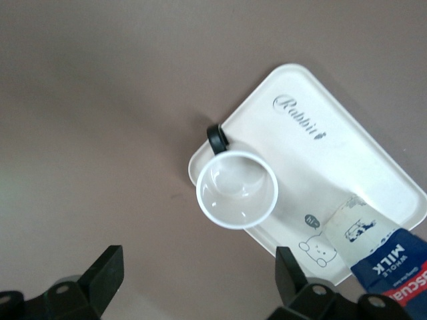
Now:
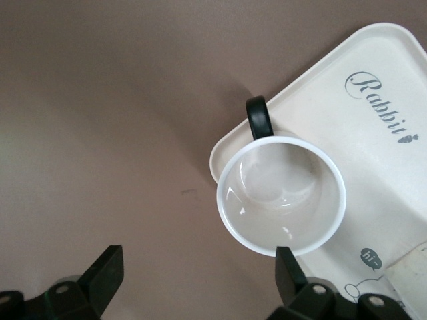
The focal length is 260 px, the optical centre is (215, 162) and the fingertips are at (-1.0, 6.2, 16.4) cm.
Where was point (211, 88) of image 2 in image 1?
[181, 117]
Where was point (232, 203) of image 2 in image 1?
[207, 199]
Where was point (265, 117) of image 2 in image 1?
[220, 138]
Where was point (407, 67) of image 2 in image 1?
[310, 89]
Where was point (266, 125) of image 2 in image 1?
[221, 144]
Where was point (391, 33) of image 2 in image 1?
[296, 69]
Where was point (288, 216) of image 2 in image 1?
[250, 201]
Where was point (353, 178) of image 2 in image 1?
[290, 167]
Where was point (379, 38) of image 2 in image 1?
[289, 72]
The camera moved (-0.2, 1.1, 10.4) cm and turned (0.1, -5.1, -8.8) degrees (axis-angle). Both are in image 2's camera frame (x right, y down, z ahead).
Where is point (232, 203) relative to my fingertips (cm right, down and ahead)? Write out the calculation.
Same point in image 1: (207, 199)
Lens distortion: small
Without the rotation = (207, 199) rotated by (-0.1, 5.1, 8.8) degrees = (224, 200)
Parallax in x = 224 − 232 = -8 px, too small to triangulate
Depth ≈ 22.5 cm
Right of the camera = (x − centre x) × depth ÷ focal length = (232 − 215) × 22.5 ÷ 260 = 1.5 cm
Down from the camera = (y − centre y) × depth ÷ focal length = (203 − 162) × 22.5 ÷ 260 = 3.5 cm
From the fingertips = (right, down, depth) − fingertips = (1.5, 3.5, 22.5) − (-1.0, 6.2, 16.4) = (2.5, -2.7, 6.1) cm
Would closing now pinch that exact spot? no
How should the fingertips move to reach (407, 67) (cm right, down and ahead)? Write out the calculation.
Same point in image 1: (310, 89)
Lens distortion: small
Without the rotation = (310, 89) rotated by (-0.1, 5.1, 8.8) degrees = (348, 104)
Parallax in x = 348 − 407 = -59 px
Pixels from centre = 348 − 215 = 133 px
Depth = (focal length × move right − pixels from centre × move ahead) ÷ parallax = (260 × (-0.2) − 133 × 10.4) ÷ (-59) = (-52 − 1383.2) ÷ (-59) = -1435.2 ÷ (-59) = 24.3 cm
Right of the camera ≈ 18.2 cm
Down from the camera ≈ -9.0 cm
From the fingertips = (right, down, depth) − fingertips = (18.2, -9.0, 24.3) − (-1.0, 6.2, 16.4) = (19.2, -15.2, 7.9) cm
Would closing now pinch that exact spot? no
